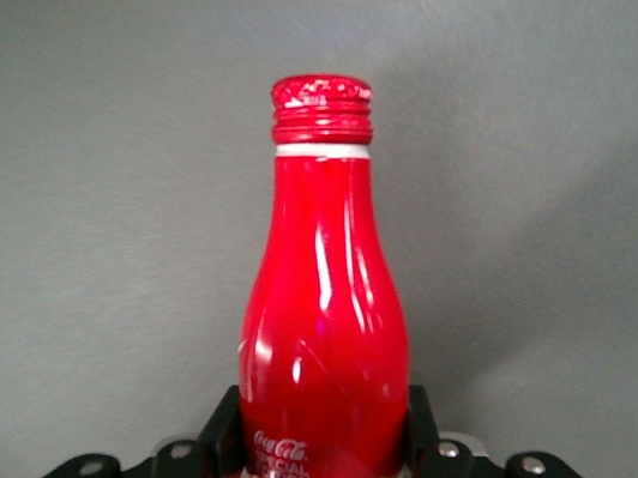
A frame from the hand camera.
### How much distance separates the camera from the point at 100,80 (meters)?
0.187 m.

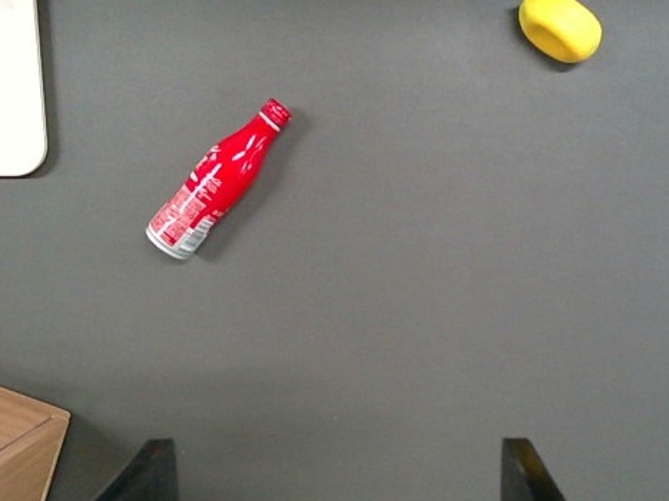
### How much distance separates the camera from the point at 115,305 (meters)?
0.624 m.

